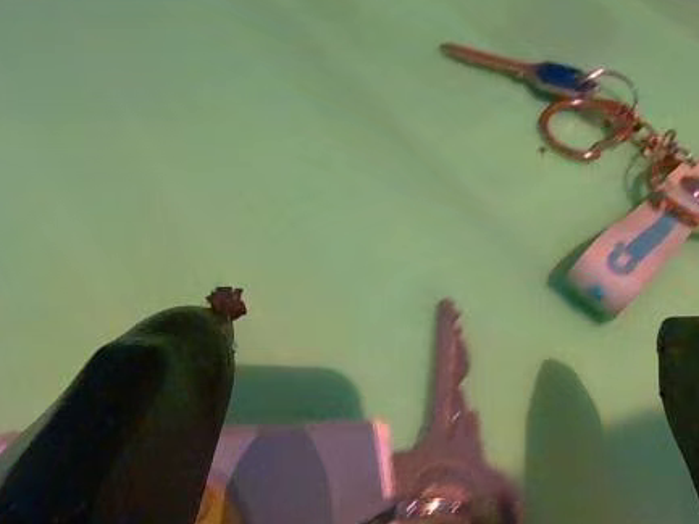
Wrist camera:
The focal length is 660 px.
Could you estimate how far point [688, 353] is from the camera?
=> Around 89 mm
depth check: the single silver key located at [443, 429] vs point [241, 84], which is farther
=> Point [241, 84]
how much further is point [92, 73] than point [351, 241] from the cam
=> Around 29 mm
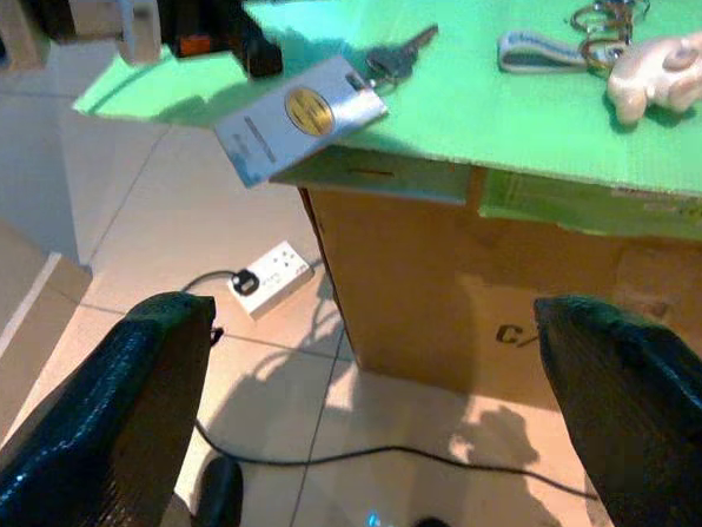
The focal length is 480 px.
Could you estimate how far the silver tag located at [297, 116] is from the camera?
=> Around 248 mm
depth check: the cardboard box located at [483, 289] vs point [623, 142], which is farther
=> The cardboard box located at [483, 289]
